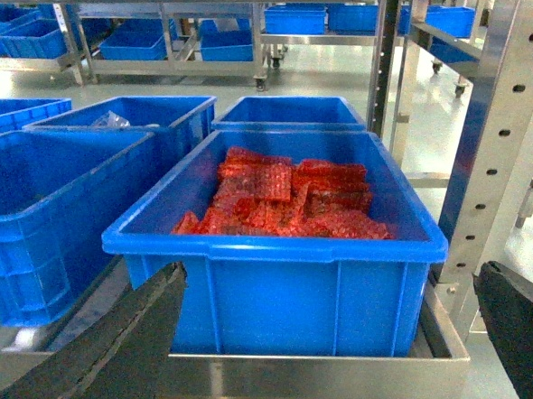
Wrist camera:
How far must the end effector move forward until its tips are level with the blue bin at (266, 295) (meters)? Along where the gripper points, the separation between its tips and the blue bin at (266, 295) is 0.195 m.
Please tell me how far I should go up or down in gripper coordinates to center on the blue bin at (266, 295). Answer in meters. The up/down move of the end effector in its own frame that lines it up with the blue bin at (266, 295) is 0.215 m down.
